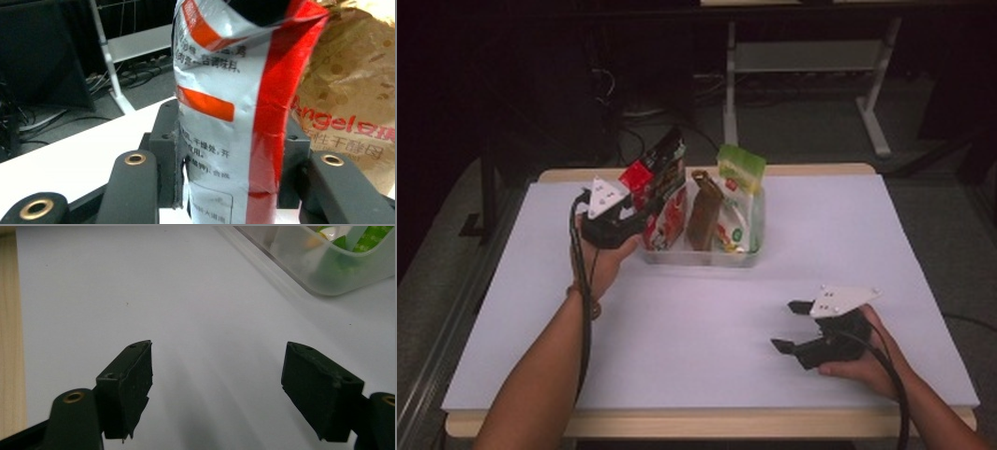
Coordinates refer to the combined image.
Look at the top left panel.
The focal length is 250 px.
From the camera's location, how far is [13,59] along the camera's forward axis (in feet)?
4.209

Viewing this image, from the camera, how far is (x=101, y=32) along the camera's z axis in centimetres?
138.1

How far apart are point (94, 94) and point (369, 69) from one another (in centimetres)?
177.3

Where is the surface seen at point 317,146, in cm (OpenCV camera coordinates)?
(8.1, 2.3, 16.9)

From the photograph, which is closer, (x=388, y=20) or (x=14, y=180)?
(x=388, y=20)

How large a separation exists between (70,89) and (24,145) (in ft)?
1.307

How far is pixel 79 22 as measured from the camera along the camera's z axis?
1.415 meters

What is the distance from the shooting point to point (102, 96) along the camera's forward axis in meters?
1.692

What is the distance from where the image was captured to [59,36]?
1.134m

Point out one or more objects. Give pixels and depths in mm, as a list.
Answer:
- brown paper bag (367, 98): 145 mm

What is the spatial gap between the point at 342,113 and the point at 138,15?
1.672m

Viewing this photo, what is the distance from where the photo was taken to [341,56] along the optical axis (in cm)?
14.4

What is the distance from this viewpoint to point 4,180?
0.961 feet

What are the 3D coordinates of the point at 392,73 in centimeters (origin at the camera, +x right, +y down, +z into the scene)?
(10.6, -2.1, 13.4)

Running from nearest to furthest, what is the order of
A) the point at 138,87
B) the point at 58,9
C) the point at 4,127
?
the point at 58,9, the point at 4,127, the point at 138,87

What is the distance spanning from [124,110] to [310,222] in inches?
59.09

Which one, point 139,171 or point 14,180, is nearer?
point 139,171

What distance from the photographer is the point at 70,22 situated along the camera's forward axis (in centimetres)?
139.0
